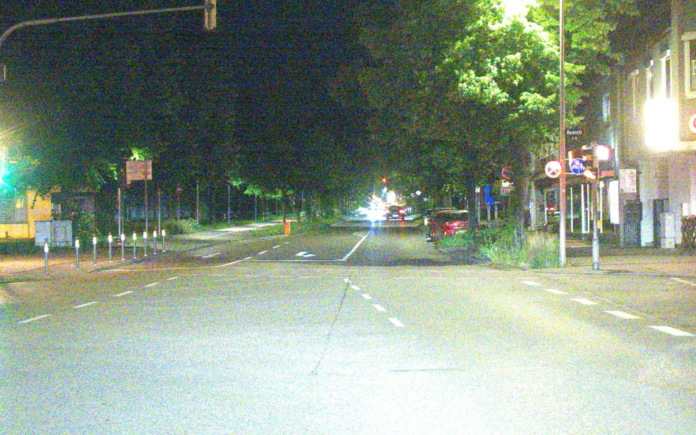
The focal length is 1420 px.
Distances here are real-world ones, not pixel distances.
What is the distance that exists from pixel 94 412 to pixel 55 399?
2.75 ft

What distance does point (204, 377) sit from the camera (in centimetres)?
1260

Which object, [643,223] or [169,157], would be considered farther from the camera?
[169,157]

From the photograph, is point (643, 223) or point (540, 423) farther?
point (643, 223)

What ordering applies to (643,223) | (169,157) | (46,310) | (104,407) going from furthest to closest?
1. (169,157)
2. (643,223)
3. (46,310)
4. (104,407)

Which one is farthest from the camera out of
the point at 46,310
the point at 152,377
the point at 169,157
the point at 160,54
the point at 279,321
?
the point at 169,157

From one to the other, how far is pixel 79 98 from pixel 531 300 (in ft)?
124

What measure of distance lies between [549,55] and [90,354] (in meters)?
26.3

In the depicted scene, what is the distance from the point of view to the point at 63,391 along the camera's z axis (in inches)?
461

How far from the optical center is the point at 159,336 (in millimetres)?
16508

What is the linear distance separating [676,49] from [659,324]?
26213mm

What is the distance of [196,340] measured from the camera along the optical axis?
52.7ft

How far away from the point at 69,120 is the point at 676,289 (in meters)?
34.7

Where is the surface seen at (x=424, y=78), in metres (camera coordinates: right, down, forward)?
(2.37, -4.29, 43.90)

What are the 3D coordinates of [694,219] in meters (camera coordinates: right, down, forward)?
(11.54, 0.06, 47.22)

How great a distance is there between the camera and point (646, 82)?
162ft

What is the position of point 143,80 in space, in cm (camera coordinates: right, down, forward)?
(-831, -552, 5760)

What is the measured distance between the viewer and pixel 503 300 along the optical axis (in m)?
24.4

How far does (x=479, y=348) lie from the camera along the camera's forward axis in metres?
15.6

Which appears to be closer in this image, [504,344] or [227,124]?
[504,344]

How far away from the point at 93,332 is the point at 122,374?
431cm

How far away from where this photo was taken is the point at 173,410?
10.6m

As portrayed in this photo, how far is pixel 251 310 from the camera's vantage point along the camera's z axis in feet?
69.9
